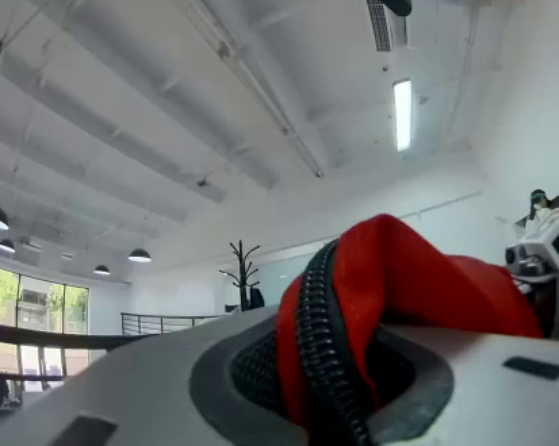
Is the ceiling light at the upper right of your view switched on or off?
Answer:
It is switched on and glowing bright white.
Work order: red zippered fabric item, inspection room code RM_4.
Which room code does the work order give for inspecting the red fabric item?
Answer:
RM_4
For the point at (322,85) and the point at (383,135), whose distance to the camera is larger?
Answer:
point at (383,135)
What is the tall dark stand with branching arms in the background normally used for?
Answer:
Hanging coats
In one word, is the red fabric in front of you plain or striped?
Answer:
Plain
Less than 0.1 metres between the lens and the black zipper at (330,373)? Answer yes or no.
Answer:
yes
